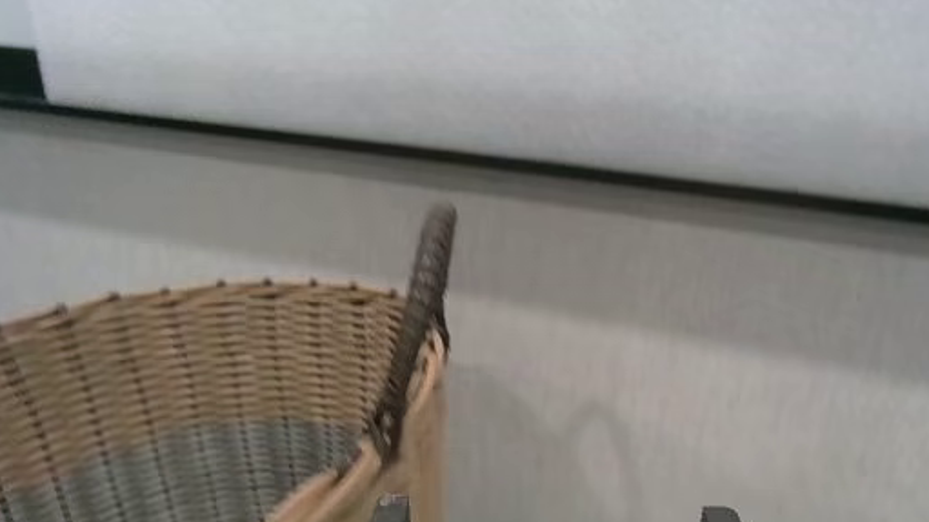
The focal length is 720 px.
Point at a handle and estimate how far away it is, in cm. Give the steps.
Position in the image: (431, 259)
Endpoints: (391, 457), (455, 210)
Size in pixels = sqrt((455 - 391)^2 + (457 - 210)^2) = 255 px
Actual size: about 11.3 cm
Depth = focal length * actual size / size in pixels = 720 * 11.3 / 255 = 31.9 cm
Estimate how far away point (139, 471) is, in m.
0.56
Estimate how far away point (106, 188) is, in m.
0.72
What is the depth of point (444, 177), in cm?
59.3
